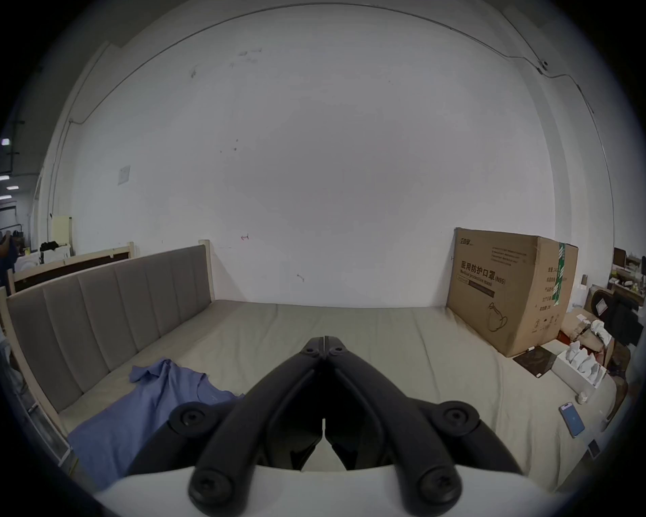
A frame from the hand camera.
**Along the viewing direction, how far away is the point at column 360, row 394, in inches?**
2.4 in or so.

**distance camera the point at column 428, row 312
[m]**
The depth is 0.982 m.

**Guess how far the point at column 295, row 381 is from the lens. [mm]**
Roughly 69 mm from the viewpoint.

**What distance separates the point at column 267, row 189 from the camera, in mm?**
1024 mm.

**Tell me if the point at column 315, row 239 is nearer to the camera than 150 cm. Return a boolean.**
true

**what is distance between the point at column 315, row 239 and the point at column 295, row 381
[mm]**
1002 mm

